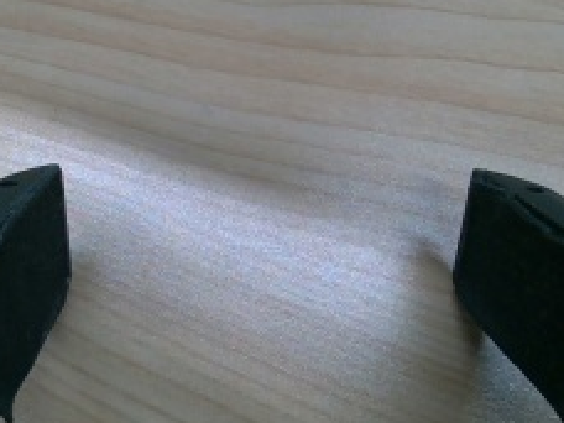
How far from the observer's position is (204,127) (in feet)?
0.385

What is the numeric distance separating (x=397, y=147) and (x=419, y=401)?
52 mm

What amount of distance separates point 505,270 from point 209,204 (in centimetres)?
5.5

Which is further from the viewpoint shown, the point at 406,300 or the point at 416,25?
the point at 416,25

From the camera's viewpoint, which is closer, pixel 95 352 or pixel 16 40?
pixel 95 352

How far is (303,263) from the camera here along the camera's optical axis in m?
0.107

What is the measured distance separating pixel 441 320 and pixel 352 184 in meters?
0.032

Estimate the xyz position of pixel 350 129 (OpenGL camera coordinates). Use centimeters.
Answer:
(1.5, 1.8, -12.1)

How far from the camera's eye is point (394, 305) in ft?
0.345

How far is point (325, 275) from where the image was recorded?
10.6cm

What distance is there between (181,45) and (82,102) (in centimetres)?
2.8

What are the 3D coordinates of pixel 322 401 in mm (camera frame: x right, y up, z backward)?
(7, -33, -96)

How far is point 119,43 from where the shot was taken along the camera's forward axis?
12.5cm

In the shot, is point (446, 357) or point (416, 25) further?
point (416, 25)

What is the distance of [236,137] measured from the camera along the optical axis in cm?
11.7

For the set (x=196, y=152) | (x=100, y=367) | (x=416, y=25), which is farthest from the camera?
(x=416, y=25)

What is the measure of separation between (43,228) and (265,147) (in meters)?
0.053

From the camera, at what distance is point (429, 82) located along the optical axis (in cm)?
12.9

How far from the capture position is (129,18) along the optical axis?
0.421 feet

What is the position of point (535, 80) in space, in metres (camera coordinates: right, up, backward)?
(0.059, 0.031, -0.132)

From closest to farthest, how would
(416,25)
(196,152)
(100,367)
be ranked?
(100,367), (196,152), (416,25)

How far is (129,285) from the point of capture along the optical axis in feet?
0.331

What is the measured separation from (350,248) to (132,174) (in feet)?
0.155
